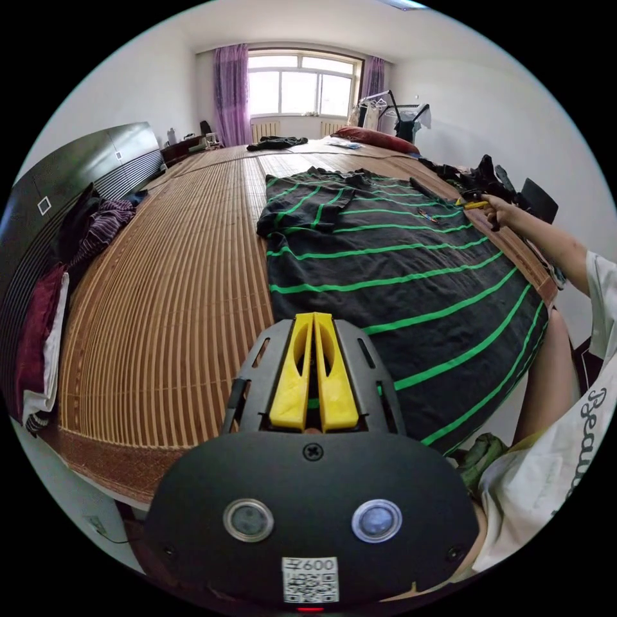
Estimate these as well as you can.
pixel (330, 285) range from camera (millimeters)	277
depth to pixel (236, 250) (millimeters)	320
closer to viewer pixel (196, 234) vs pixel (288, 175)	pixel (196, 234)
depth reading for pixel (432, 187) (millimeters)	658
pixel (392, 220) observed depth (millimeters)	399
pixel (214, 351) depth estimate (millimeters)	211
